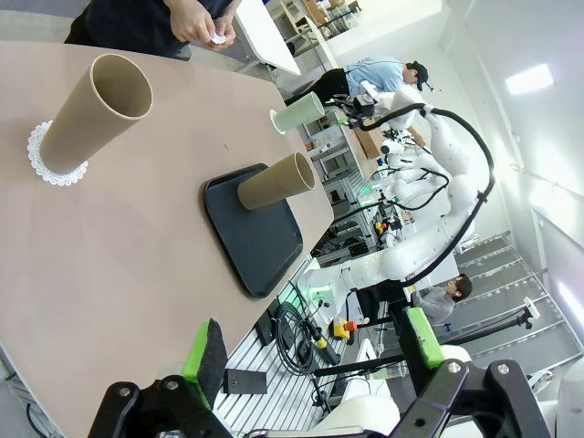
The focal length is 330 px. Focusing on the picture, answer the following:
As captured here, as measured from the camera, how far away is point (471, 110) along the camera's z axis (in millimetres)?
4283

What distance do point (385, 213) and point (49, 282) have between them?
276.9 centimetres

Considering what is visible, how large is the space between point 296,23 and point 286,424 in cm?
440.6

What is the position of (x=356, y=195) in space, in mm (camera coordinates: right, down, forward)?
(531, -215, 2655)

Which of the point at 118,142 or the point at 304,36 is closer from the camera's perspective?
the point at 118,142

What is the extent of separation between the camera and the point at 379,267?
110.2 centimetres

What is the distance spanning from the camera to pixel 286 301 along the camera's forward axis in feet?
3.39

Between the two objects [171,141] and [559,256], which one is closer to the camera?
[171,141]

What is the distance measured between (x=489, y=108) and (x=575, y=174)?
6.023 ft

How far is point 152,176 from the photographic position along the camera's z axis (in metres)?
0.51

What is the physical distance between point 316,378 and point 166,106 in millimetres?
912

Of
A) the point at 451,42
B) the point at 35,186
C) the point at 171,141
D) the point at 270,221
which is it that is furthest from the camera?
the point at 451,42

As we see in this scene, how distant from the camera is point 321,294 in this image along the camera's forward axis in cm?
116.1

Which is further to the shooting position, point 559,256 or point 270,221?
point 559,256

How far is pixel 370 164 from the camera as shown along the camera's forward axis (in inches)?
112.39

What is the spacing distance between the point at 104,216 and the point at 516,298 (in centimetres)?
461.4

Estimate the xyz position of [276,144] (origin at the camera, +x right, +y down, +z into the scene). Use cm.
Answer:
(-4.8, -24.6, 102.9)

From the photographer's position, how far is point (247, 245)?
69.3 cm

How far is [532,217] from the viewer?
11.933ft

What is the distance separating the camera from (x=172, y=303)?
1.523ft

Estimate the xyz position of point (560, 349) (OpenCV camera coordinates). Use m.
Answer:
(2.841, 1.338, 2.453)

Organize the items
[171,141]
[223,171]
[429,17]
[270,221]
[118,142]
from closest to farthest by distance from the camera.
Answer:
[118,142] → [171,141] → [223,171] → [270,221] → [429,17]

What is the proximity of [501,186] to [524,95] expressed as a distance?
1.89 m
